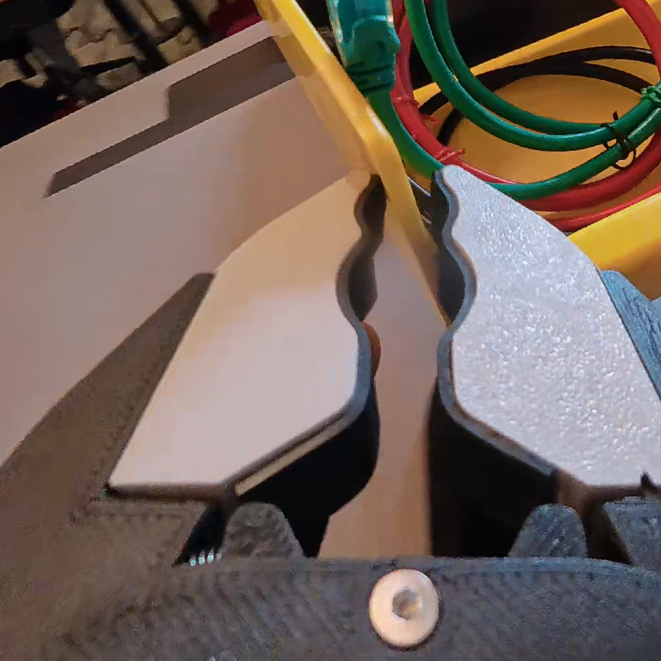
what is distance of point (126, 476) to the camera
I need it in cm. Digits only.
7.3
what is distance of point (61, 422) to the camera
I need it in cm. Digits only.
7.9
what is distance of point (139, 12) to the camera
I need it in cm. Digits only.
325.4
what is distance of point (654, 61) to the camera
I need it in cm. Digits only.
21.1
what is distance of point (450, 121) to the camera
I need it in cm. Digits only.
22.8
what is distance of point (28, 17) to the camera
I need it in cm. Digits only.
163.4
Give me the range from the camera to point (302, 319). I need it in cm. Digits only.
8.7
